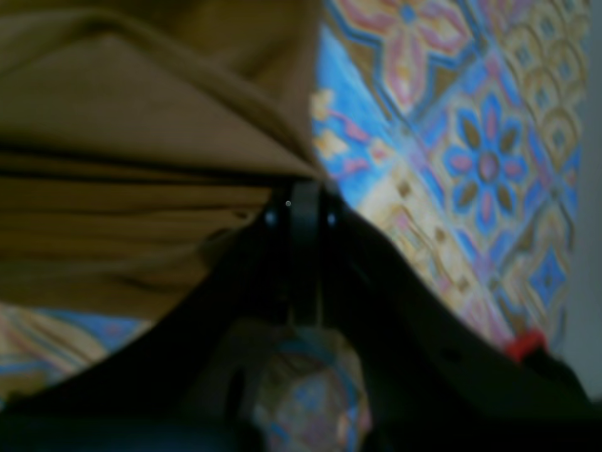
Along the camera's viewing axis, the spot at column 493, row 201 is 0.189 m out.
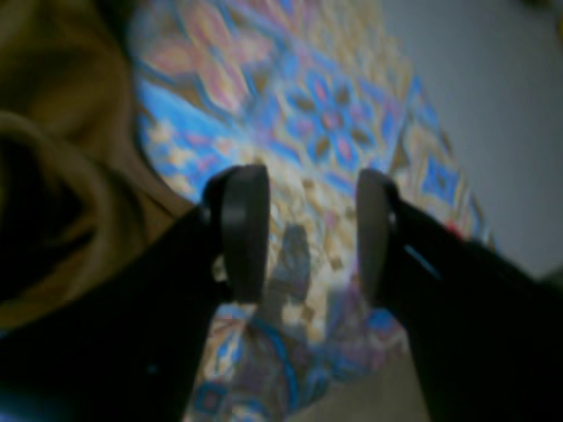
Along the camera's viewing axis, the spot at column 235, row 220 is 0.080 m out.
